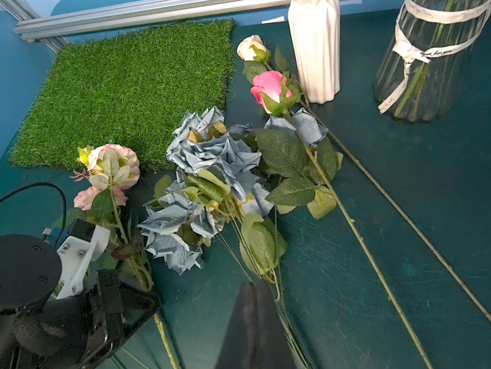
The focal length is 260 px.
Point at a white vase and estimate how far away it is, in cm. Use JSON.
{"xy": [315, 4], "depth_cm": 27.8}
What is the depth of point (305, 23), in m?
0.295
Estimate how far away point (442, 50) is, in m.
0.252
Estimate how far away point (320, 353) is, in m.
0.282
